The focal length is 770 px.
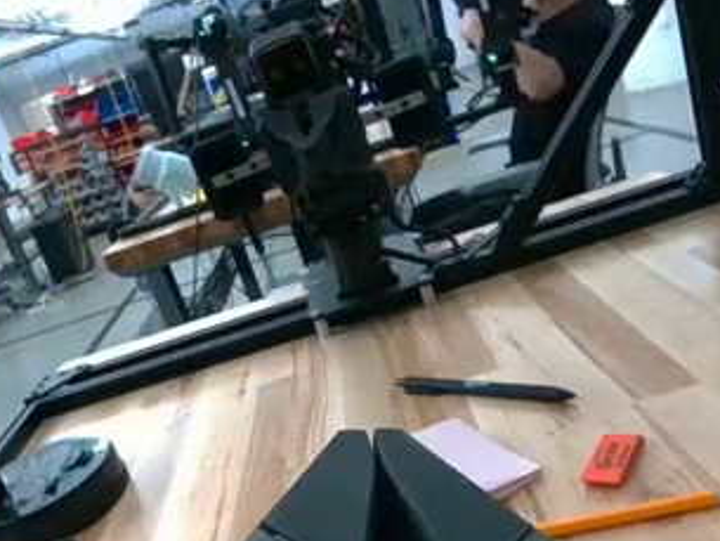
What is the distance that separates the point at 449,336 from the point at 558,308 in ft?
0.301

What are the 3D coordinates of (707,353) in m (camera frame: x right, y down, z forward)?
(0.223, 0.054, 0.502)

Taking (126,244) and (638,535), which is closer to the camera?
(638,535)

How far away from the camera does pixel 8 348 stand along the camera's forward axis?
15.937ft

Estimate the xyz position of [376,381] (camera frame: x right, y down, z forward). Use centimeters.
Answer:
(1.2, 9.0, 61.2)

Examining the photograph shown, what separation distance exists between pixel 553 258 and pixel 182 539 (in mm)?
454

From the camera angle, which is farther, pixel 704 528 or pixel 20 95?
pixel 20 95

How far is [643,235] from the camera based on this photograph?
747 millimetres

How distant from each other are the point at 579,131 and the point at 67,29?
5080 millimetres

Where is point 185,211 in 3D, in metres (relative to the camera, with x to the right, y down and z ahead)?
(-0.444, -0.146, 1.928)

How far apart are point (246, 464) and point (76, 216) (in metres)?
5.473

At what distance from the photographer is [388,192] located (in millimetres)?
738

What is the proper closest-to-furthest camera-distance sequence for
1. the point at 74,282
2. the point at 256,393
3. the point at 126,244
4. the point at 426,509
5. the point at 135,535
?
the point at 426,509 < the point at 135,535 < the point at 256,393 < the point at 126,244 < the point at 74,282

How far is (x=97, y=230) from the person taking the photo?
568.9cm

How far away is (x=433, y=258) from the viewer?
2.577ft

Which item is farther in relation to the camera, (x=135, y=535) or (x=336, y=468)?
(x=135, y=535)

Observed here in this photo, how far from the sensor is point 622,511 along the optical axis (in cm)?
37.0

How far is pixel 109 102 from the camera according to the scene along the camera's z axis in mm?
5325

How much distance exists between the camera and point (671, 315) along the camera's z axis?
1.856 ft

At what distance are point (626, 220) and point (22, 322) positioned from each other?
5273mm

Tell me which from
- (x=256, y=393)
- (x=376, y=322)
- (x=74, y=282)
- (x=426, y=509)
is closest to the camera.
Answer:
(x=426, y=509)

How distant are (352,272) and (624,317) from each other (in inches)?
10.84

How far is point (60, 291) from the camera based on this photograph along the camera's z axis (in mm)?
5782
